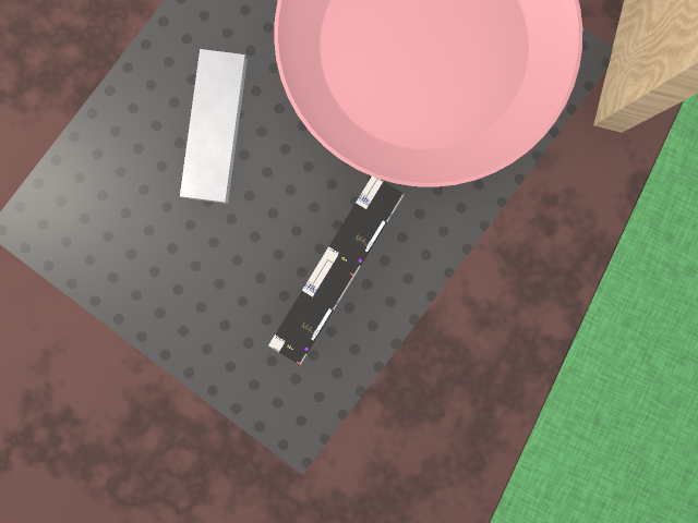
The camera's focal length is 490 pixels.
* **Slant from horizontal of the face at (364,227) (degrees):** 0
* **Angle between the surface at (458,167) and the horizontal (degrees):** 33
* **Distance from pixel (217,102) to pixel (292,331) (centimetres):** 16.0
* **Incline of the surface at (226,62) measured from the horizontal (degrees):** 0
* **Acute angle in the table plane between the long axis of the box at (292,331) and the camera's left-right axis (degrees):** 59
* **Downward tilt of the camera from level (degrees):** 89
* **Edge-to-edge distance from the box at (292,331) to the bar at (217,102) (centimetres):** 7.5
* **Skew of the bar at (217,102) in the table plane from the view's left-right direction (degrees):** 83
